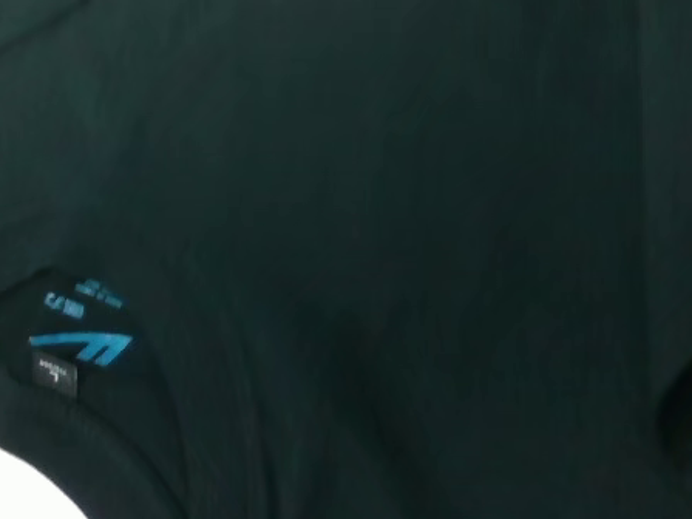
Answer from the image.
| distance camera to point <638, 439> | 20.8 cm. |
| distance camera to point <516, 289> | 23.1 cm. |
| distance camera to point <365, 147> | 26.4 cm. |
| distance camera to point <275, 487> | 25.8 cm. |
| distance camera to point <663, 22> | 21.8 cm. |
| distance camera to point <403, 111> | 25.9 cm. |
